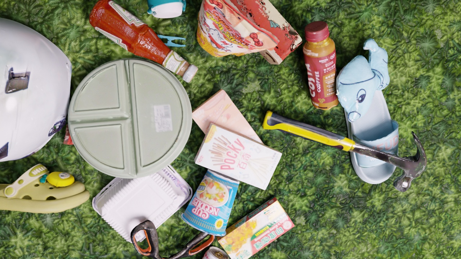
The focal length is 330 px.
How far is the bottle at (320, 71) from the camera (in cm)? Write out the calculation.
Edges: (315, 21), (326, 109)
Physical span across the line of sight ≈ 17.0 cm
Span in the image = √((326 - 315)² + (109 - 21)²) = 89 px
Depth = focal length · physical span / span in the image = 330 · 17.0 / 89 = 63.0 cm
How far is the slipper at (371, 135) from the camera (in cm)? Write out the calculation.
Edges: (375, 91), (387, 179)
Physical span across the line of sight ≈ 18.8 cm
Span in the image = √((387 - 375)² + (179 - 91)²) = 89 px
Depth = focal length · physical span / span in the image = 330 · 18.8 / 89 = 69.7 cm
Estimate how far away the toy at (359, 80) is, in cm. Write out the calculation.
Edges: (386, 52), (341, 105)
Physical span across the line of sight ≈ 13.4 cm
Span in the image = √((386 - 341)² + (105 - 52)²) = 70 px
Depth = focal length · physical span / span in the image = 330 · 13.4 / 70 = 63.2 cm
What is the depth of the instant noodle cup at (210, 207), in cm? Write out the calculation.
Edges: (222, 175), (201, 231)
Physical span across the line of sight ≈ 12.0 cm
Span in the image = √((222 - 201)² + (231 - 175)²) = 60 px
Depth = focal length · physical span / span in the image = 330 · 12.0 / 60 = 66.0 cm
